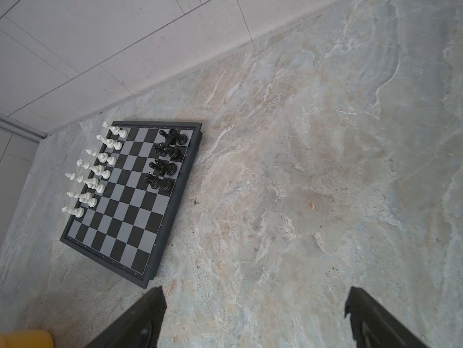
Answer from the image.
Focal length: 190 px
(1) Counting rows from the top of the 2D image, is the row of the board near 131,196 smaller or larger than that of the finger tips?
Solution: Smaller.
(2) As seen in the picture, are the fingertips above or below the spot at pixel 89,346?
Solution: Above.
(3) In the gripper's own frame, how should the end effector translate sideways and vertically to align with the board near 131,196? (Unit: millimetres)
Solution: Left: 217 millimetres, down: 83 millimetres.
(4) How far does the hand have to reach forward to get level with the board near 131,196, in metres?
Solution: 0.247 metres.
